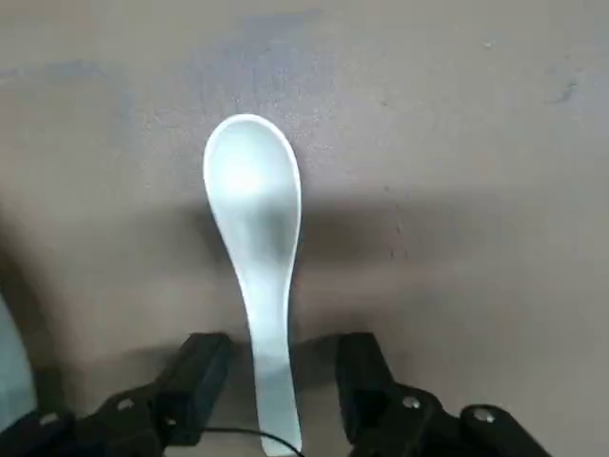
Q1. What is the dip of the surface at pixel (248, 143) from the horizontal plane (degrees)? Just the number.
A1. 1

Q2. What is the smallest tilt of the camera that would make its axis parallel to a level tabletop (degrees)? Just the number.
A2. 83

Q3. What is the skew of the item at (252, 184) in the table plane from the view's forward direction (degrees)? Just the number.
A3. 1

